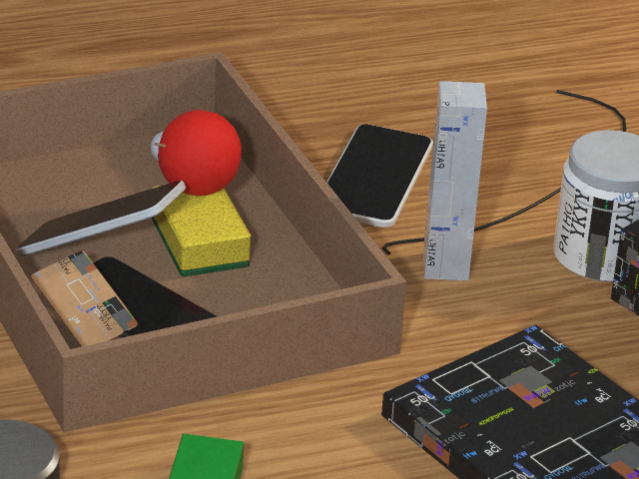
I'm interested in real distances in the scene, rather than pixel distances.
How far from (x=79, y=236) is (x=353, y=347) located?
259 millimetres

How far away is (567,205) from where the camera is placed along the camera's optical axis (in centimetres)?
216.1

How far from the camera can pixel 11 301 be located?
204.0 centimetres

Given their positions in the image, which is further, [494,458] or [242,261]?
[242,261]

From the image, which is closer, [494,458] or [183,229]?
[494,458]

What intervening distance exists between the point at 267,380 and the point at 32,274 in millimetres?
222

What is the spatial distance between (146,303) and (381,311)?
20.8 cm

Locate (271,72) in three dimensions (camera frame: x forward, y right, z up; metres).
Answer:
(2.454, -0.048, 0.167)

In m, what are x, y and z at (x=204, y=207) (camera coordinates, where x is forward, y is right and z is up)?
(2.181, -0.102, 0.029)

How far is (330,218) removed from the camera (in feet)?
7.02

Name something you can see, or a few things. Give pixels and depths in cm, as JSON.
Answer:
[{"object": "phone", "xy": [101, 218], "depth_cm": 212.0}, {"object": "sponge", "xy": [204, 234], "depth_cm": 214.6}]

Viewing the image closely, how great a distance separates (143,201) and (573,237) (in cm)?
38.0

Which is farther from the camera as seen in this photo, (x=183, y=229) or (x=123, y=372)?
(x=183, y=229)

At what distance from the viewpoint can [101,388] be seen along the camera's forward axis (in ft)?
6.43

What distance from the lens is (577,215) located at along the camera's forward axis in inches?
84.75

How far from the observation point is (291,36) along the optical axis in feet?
8.25

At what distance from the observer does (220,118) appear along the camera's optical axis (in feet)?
7.12

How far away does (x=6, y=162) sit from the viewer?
90.04 inches
